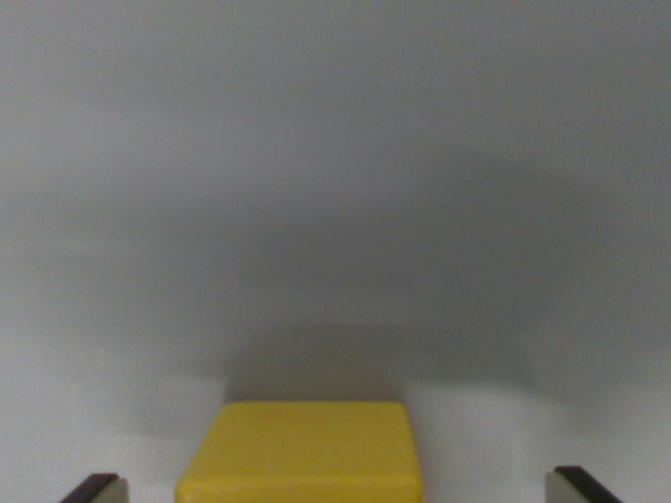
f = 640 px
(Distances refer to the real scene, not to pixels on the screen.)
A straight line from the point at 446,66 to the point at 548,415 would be 9 centimeters long.
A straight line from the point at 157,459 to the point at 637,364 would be 12 centimeters long.
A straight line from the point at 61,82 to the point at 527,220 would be 11 centimeters long.
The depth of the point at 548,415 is 16 centimeters.
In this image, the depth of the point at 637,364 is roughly 16 centimeters.
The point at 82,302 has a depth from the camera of 16 centimeters.
